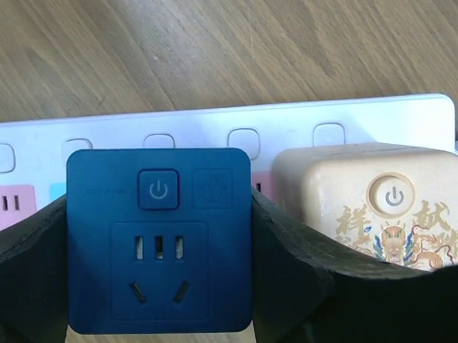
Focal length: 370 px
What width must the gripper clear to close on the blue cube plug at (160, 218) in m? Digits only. 0.057
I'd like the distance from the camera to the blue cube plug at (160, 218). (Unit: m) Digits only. 0.112
